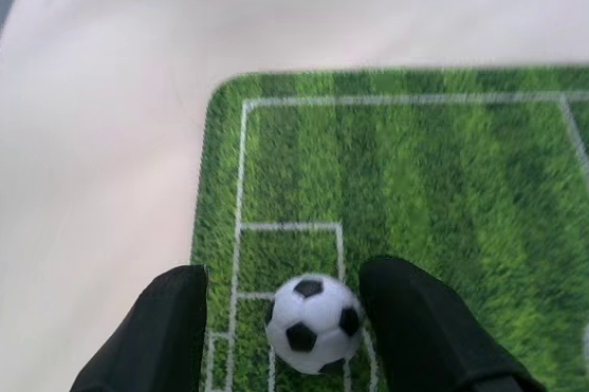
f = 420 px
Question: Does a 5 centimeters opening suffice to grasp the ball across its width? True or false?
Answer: True

